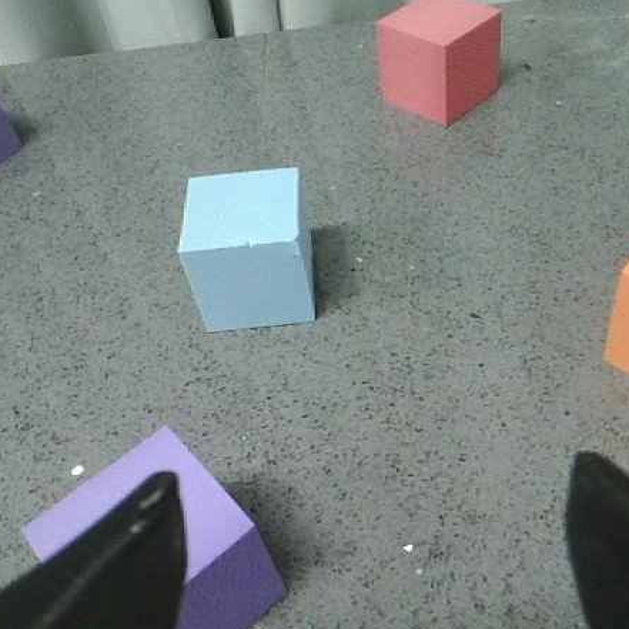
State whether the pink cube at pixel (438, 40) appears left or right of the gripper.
right
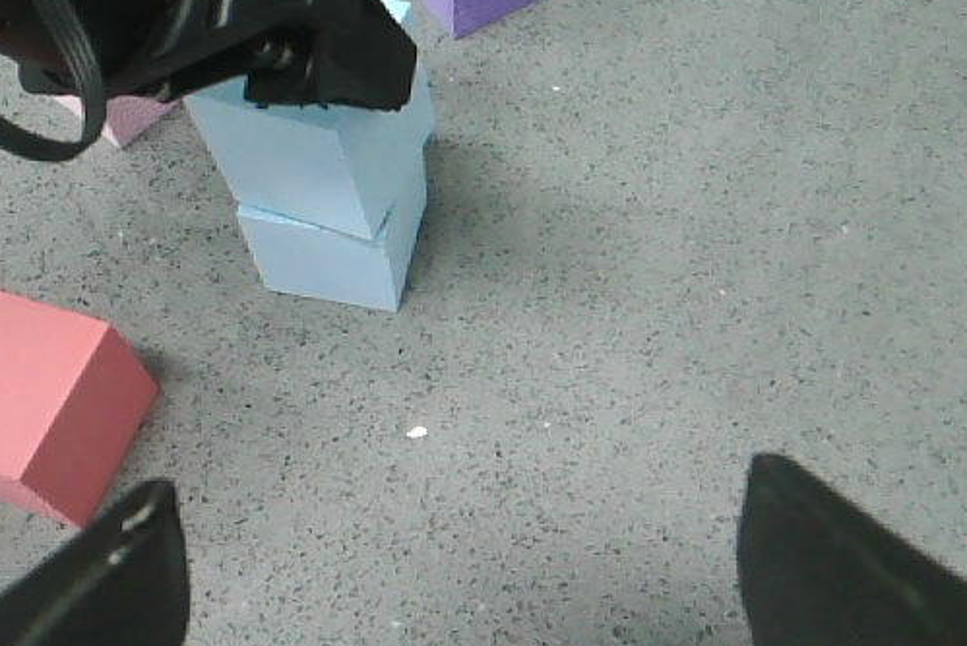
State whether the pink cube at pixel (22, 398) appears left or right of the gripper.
left
